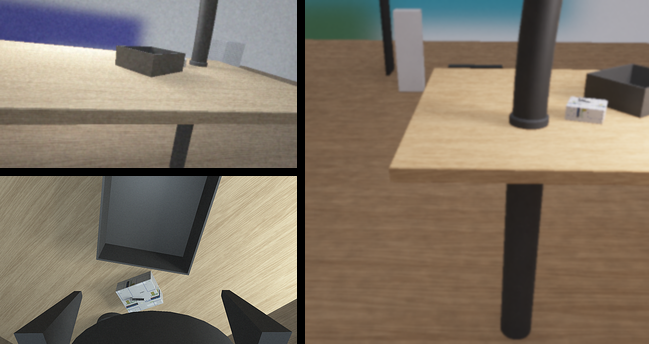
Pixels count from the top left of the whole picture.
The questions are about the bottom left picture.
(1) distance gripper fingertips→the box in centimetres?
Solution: 30.6 centimetres
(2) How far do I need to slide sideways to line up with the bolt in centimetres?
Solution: 3.2 centimetres to the left
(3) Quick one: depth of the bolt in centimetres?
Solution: 46.3 centimetres
